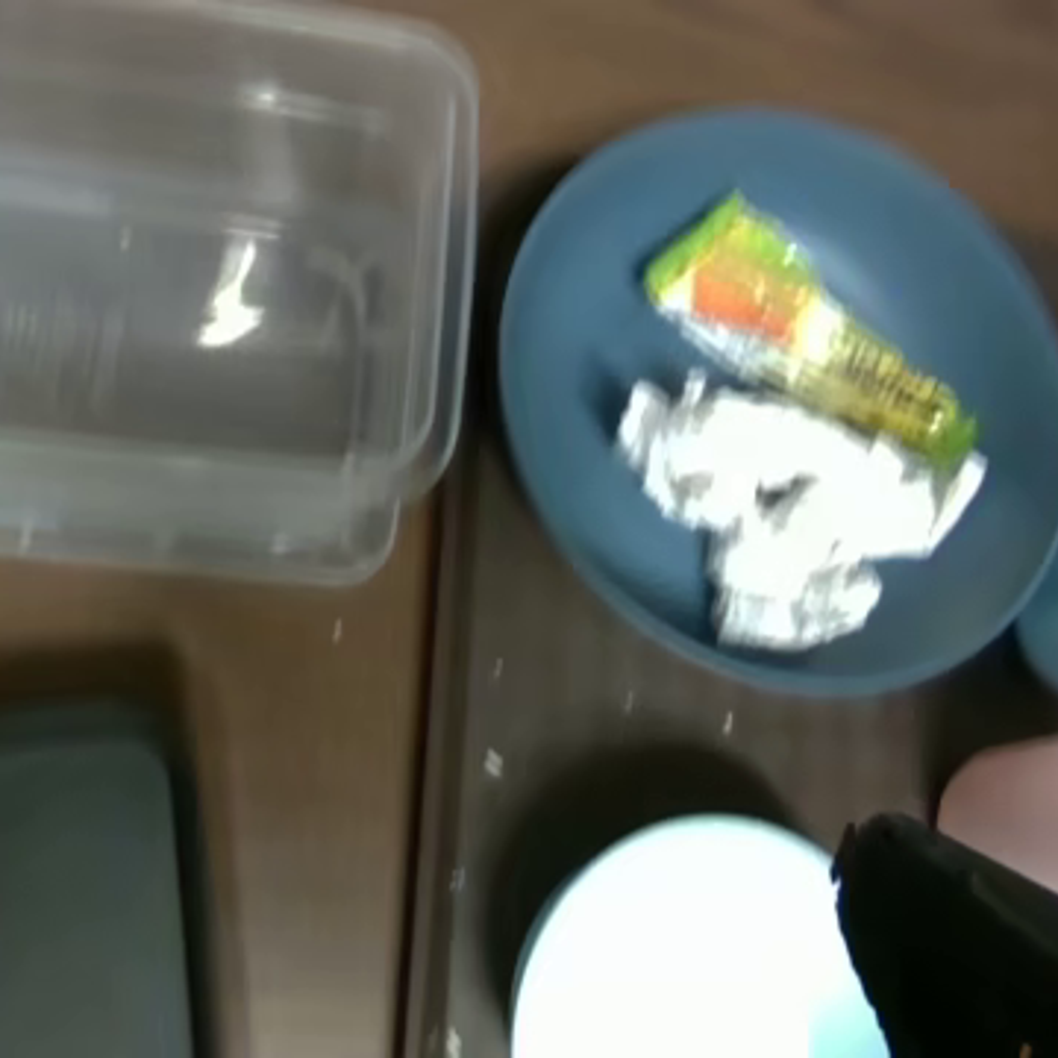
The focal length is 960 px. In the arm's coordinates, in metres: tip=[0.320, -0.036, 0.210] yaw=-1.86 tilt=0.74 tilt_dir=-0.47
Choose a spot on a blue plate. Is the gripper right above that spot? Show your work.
Blue plate: at (918, 265)
Where the gripper would land: (273, 813)
Gap right in the image ≈ 0.227 m
Gap up in the image ≈ 0.196 m
Image right, in the arm's axes = (cos(yaw), sin(yaw)) = (cos(-1.86), sin(-1.86)) = (-0.285, -0.958)
Image up, in the arm's axes = (-sin(yaw), cos(yaw)) = (0.958, -0.285)
Move = gap right · image right + gap up · image up = 0.227 · (-0.285, -0.958) + 0.196 · (0.958, -0.285) = (0.123, -0.273) m
Target = tip + move = (0.320, -0.036) + (0.123, -0.273) = (0.443, -0.309) m
Distance to move = √(0.123² + (-0.273)²) = 0.299 m
Lined up (within 0.02 m)? 0.299 ≥ 0.02, so no
